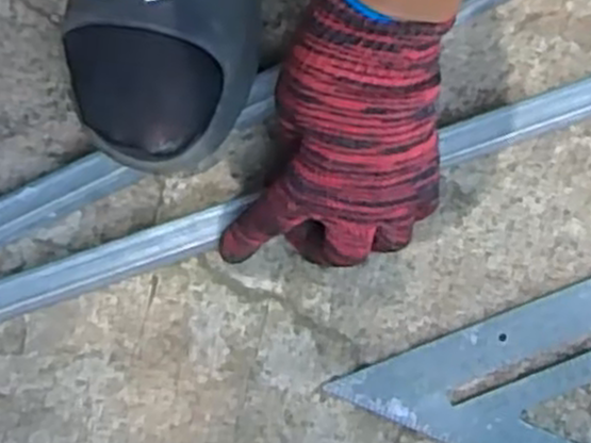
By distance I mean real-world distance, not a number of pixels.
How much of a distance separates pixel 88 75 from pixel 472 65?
225mm

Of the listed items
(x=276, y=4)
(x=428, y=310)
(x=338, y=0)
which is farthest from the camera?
(x=276, y=4)

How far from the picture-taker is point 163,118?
458mm

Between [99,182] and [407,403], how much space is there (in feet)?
0.712

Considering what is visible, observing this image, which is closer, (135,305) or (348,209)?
(348,209)

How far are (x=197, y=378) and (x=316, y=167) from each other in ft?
0.474

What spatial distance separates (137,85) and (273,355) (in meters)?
0.165

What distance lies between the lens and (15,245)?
1.653 feet

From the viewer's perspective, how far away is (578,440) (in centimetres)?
43.7

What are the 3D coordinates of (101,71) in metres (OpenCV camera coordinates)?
(-0.105, -0.080, 0.471)

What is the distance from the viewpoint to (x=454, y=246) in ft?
1.563

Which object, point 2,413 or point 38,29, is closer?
point 2,413

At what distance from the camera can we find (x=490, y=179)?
48.5 centimetres

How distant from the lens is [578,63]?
1.642ft

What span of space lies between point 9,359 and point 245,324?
5.40 inches

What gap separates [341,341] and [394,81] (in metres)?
0.149

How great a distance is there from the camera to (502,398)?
444mm

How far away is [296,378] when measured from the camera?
1.522ft

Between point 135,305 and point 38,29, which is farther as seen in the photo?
point 38,29

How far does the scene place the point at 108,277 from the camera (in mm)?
482

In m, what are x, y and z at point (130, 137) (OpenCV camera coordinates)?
(-0.088, -0.044, 0.461)

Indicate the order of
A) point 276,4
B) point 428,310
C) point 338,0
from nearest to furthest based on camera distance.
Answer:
point 338,0, point 428,310, point 276,4

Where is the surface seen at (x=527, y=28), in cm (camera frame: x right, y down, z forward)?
(14.4, -11.9, 51.2)
